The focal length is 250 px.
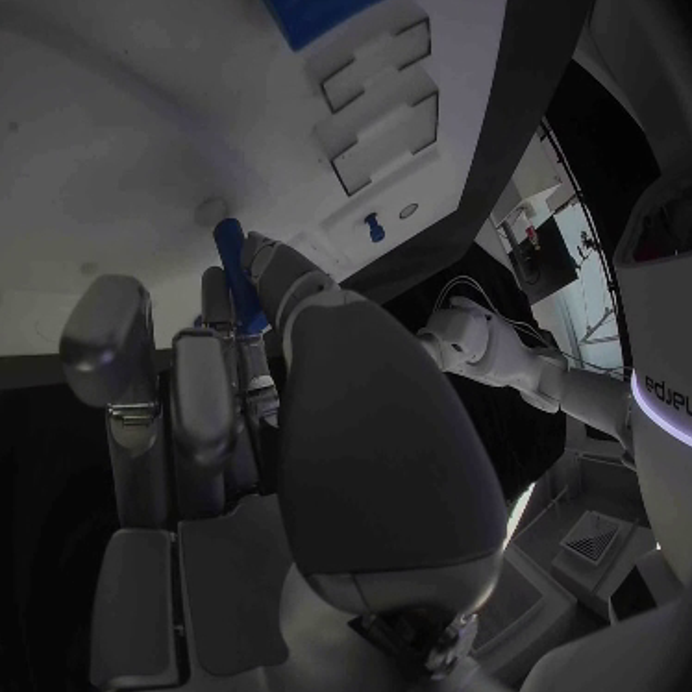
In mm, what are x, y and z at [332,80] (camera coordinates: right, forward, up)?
(-2, 81, 88)

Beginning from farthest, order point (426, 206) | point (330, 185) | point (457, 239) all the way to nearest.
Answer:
point (457, 239)
point (426, 206)
point (330, 185)

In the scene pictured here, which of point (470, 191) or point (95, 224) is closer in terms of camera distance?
point (95, 224)

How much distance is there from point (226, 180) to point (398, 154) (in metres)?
0.102

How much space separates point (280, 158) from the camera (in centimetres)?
11.9

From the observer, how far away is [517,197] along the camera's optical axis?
1230 millimetres

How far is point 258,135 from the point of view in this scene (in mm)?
99

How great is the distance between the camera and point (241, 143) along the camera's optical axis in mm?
97

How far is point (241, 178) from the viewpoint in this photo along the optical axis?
10.9 centimetres

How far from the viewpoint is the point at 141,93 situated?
46 mm

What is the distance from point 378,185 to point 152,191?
0.156 metres

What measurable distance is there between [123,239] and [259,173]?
79 millimetres

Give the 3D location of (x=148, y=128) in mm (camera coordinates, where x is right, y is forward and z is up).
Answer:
(-67, 56, 63)

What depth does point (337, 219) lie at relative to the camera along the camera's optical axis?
202 mm

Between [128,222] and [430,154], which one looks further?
[430,154]

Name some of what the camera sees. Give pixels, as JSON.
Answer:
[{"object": "small blue peg", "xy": [232, 252]}]

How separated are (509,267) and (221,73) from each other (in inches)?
70.87

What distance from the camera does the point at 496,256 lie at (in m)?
1.451
